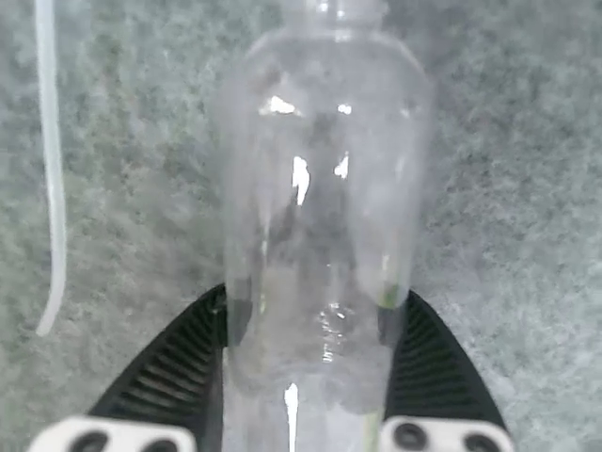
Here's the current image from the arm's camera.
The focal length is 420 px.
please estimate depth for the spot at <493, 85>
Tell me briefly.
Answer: About 10.6 cm from the camera.
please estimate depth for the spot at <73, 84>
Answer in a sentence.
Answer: The spot at <73, 84> sits about 10.0 cm away.
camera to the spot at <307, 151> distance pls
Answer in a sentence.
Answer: I'd say 10.2 cm.
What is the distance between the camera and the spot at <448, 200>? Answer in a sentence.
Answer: I'd say 11.7 cm.
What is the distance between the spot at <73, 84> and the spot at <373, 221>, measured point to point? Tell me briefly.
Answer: Roughly 8.0 cm.
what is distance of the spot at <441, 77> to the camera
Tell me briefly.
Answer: About 10.4 cm from the camera.
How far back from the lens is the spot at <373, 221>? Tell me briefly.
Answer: Maybe 11.1 cm.
